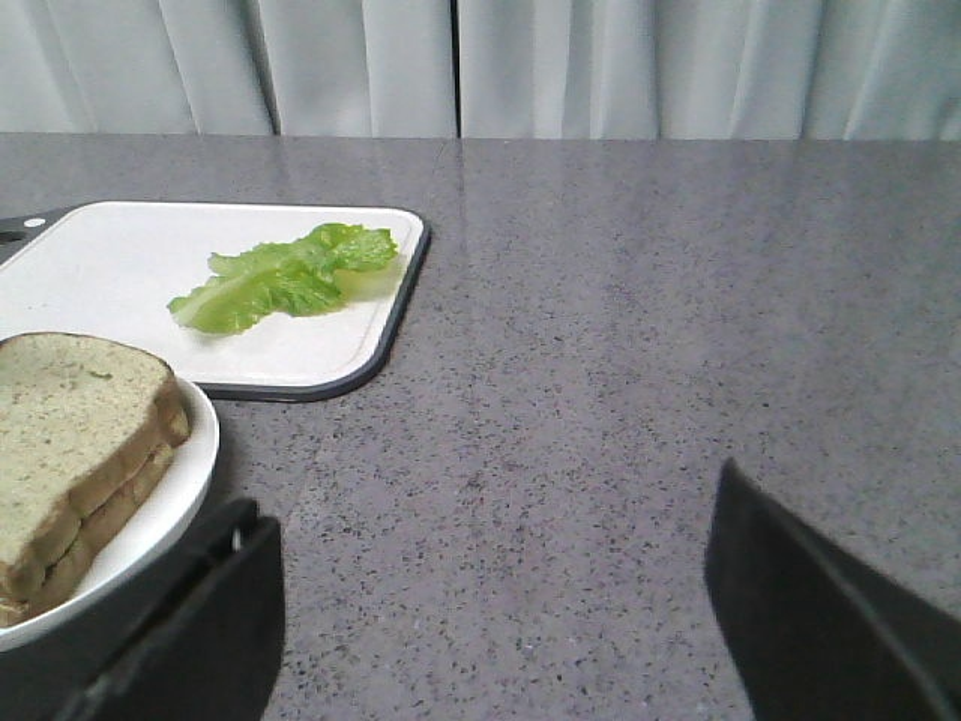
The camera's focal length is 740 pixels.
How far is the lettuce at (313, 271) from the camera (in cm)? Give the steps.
True span ≈ 15.0 cm
Endpoints: (169, 311), (397, 249)
Apparent span = √((397 - 169)² + (311 - 249)²) = 236 px
Depth = focal length · true span / apparent span = 740 · 15.0 / 236 = 47.0 cm
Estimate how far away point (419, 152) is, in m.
0.73
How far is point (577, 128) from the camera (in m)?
0.75
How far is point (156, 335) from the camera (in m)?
0.47
